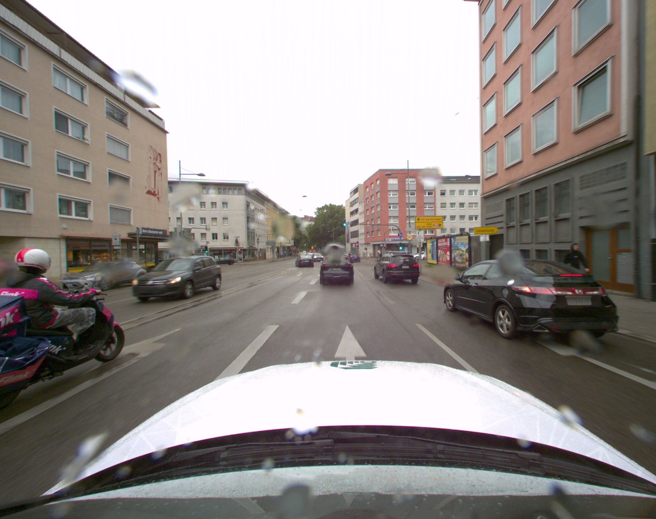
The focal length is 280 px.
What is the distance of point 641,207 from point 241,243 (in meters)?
55.8

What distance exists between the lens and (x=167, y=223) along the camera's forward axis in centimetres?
3182

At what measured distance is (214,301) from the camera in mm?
10030

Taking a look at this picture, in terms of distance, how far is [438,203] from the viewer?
5937 cm

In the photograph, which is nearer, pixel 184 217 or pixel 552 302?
pixel 552 302

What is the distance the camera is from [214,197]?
5545cm

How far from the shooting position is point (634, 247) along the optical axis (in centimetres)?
780

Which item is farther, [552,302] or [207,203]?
[207,203]

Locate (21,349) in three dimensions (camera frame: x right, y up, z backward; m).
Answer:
(-3.27, -0.95, -3.33)

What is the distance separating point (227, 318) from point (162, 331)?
1.48m

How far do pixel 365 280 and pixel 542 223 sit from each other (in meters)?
9.43

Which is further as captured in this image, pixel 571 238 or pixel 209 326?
pixel 571 238

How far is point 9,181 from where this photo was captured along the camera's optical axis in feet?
56.5

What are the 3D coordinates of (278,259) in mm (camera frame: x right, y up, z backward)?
(-13024, 145, -77469)

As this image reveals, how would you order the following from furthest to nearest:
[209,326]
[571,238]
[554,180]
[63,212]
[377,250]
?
[377,250], [63,212], [554,180], [571,238], [209,326]

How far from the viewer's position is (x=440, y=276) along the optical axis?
19.2 metres

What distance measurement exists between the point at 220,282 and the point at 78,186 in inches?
617

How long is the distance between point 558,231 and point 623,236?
8.50ft

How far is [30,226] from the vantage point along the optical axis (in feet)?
60.1

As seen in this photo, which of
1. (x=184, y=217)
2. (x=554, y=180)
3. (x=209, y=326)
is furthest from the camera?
(x=184, y=217)

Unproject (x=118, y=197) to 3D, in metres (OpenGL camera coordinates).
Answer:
(-17.46, 5.15, -25.11)

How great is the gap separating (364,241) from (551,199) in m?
62.7

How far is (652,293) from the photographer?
7.26 m
